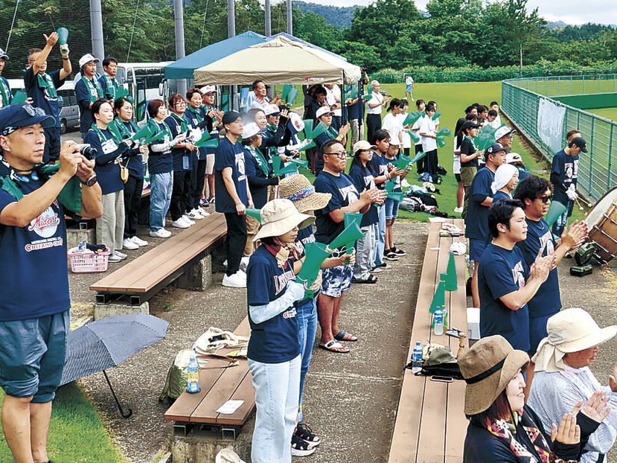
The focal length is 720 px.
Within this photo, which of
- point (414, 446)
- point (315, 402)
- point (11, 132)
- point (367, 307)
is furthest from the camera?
point (367, 307)

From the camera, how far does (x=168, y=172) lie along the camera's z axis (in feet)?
33.4

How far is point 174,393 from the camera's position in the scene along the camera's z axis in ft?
18.7

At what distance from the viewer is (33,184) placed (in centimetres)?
395

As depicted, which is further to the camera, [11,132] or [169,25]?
[169,25]

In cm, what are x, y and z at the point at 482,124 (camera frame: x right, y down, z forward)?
(360, -221, 1486)

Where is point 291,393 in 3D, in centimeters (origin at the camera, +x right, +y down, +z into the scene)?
(-11, 104, 461)

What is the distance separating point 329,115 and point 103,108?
13.9ft

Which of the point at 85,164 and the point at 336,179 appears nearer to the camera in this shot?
the point at 85,164

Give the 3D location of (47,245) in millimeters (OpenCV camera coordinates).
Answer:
(-1428, 75, 3922)

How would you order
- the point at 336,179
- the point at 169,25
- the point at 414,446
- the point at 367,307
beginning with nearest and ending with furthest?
the point at 414,446, the point at 336,179, the point at 367,307, the point at 169,25

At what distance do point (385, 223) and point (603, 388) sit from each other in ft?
21.3

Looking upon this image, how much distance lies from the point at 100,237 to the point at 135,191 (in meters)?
0.94

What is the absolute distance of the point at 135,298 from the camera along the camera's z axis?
730 cm

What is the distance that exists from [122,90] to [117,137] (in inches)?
58.2

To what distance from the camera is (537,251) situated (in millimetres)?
5327

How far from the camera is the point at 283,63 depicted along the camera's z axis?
13312 millimetres

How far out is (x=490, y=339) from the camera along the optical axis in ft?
10.5

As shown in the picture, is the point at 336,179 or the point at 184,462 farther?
the point at 336,179

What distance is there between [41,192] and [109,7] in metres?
19.8

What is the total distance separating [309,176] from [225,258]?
6.95m

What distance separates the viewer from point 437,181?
55.3 ft

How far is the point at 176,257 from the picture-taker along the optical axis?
847cm
